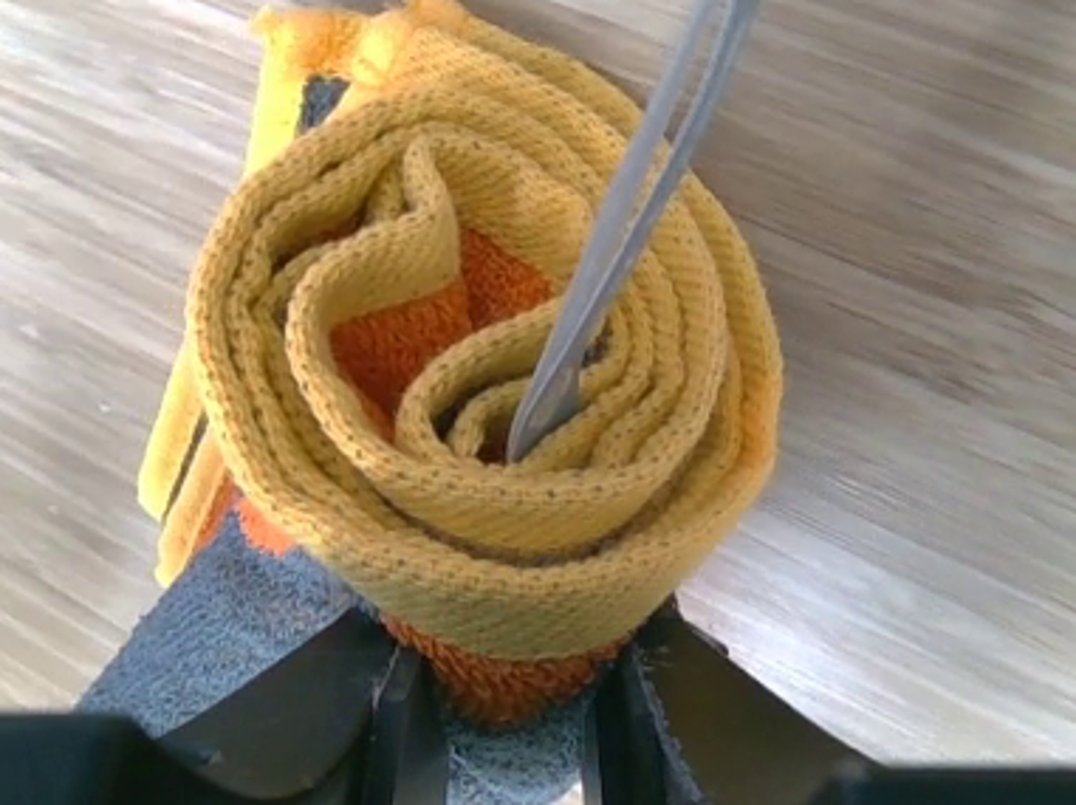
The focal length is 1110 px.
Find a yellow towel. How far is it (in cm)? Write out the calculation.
Position in the image: (473, 145)
Opposite edges: (195, 273), (775, 421)
Apparent span = √((775 − 195)² + (421 − 273)²) = 599 px
Physical span ≈ 6.0 cm
Depth = focal length × physical span ÷ apparent span = 1110 × 6.0 ÷ 599 = 11.1 cm
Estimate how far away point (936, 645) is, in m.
0.151
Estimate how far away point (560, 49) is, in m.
0.133
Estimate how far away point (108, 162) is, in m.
0.181
